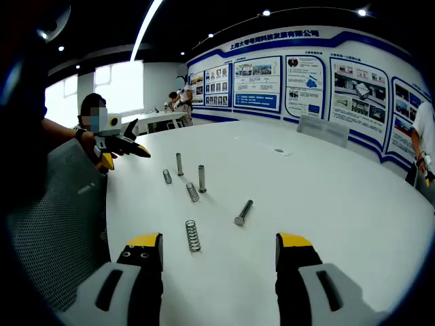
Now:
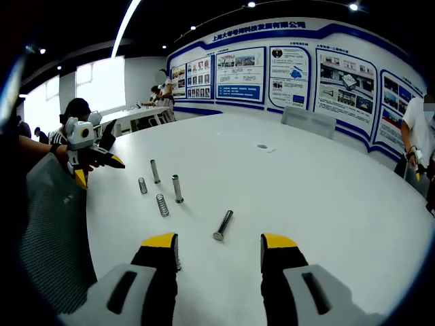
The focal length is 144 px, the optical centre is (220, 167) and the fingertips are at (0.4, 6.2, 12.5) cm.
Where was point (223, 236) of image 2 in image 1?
[244, 221]
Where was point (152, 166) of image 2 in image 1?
[177, 158]
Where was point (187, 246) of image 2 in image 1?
[208, 230]
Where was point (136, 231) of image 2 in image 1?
[159, 216]
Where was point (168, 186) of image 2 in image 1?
[190, 179]
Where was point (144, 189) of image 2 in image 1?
[169, 179]
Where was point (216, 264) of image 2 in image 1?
[236, 246]
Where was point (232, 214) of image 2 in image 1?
[252, 203]
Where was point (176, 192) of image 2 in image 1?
[200, 183]
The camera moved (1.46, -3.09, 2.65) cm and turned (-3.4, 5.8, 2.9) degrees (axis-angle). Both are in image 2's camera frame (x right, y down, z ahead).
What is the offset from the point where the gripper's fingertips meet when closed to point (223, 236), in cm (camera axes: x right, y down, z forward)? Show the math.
In image 1: (244, 221)
Lens distortion: too large to triangulate
Estimated depth ~ 19.4 cm
Right of the camera ~ 0.5 cm
Down from the camera ~ 10.2 cm
Offset = (right, down, depth) - fingertips = (0.5, 10.2, 19.4) - (0.4, 6.2, 12.5) = (0.1, 4.0, 6.9) cm
If I closed now, would that point be between the fingertips? no
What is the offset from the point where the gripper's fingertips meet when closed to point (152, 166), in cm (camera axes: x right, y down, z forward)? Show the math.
In image 1: (177, 158)
Lens distortion: small
Corrected for the turn = (177, 158) rotated by (3.4, -5.8, -2.9) degrees = (160, 152)
Disparity in y = 152 - 166 = -14 px
Pixels from centre = 152 - 167 = -15 px
Depth = (focal length * move down - pixels from centre * move ahead) / disparity = (144 * (-3.09) - (-15) * 2.65) / (-14) = (-444.96 - (-39.75)) / (-14) = -405.21 / (-14) = 28.9 cm
Right of the camera ~ -14.7 cm
Down from the camera ~ -0.3 cm
Offset = (right, down, depth) - fingertips = (-14.7, -0.3, 28.9) - (0.4, 6.2, 12.5) = (-15.1, -6.5, 16.4) cm
If I closed now, would that point be between the fingertips? no
